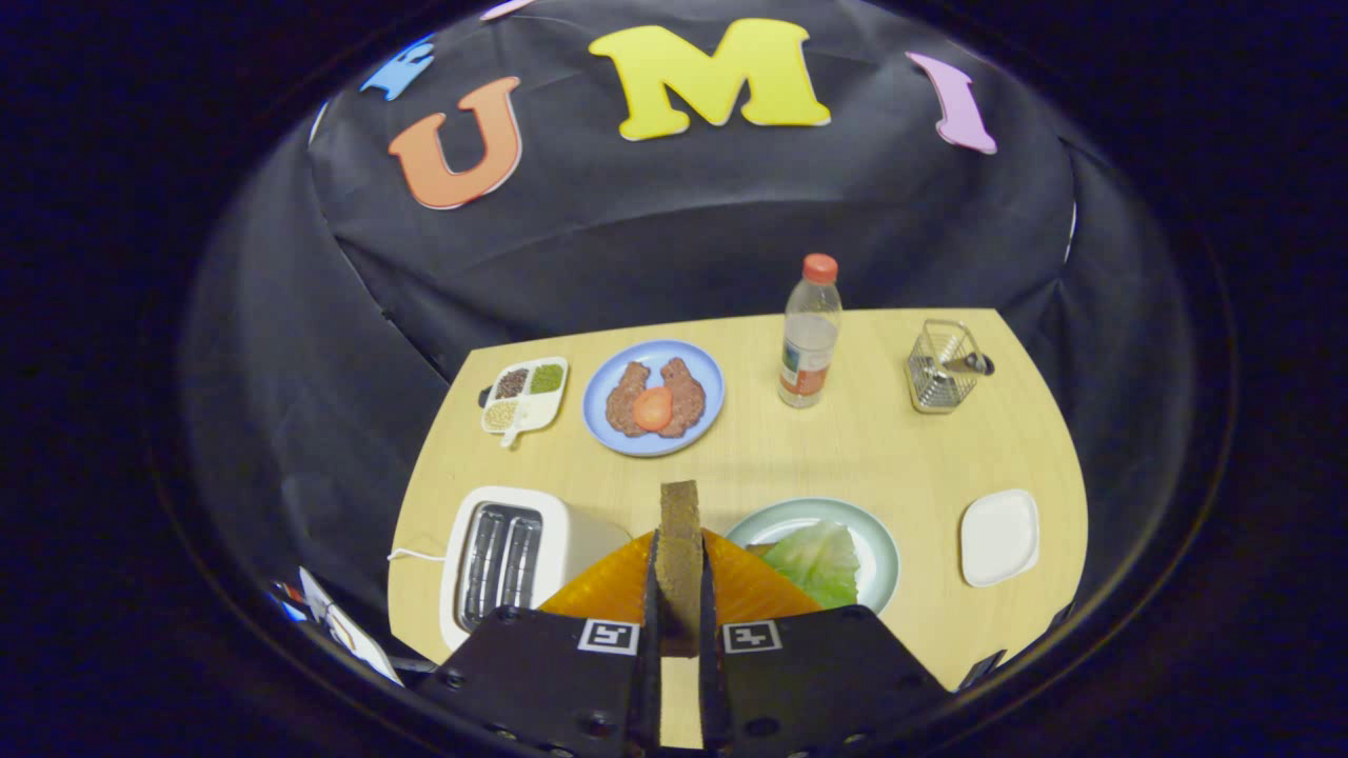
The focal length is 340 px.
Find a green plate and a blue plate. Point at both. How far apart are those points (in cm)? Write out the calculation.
Green plate: pixel (803, 512), depth ≈ 32.8 cm
Blue plate: pixel (653, 354), depth ≈ 53.7 cm
Difference across the image ≈ 27.8 cm
Depth difference = 53.7 - 32.8 = 20.9 cm
Total distance = sqrt(difference across the image^2 + depth difference^2) = sqrt(27.8^2 + 20.9^2) = 34.8 cm
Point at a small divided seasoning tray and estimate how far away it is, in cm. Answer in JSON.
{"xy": [521, 406], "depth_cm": 51.0}
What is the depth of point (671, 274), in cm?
64.1
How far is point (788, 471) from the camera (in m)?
0.386
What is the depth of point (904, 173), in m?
0.394
